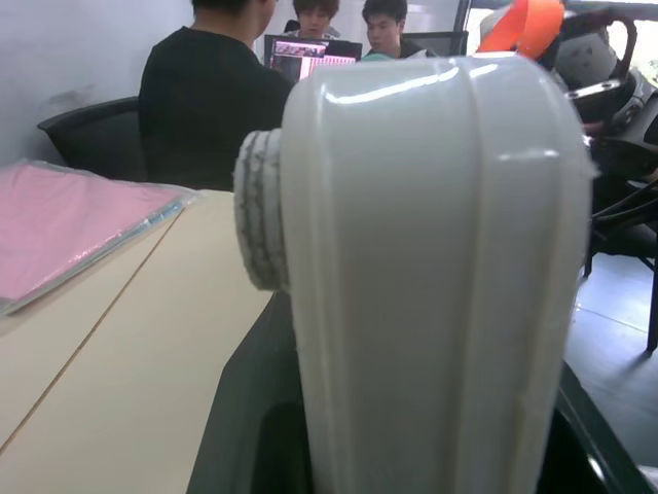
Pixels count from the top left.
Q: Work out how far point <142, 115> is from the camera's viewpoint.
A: 84.9 cm
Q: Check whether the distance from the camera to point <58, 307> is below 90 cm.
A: yes
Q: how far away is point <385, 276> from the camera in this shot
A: 5.9 cm
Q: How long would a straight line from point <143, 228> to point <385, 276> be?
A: 51.2 cm
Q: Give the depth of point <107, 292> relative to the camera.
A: 40.8 cm
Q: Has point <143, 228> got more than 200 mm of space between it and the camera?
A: yes
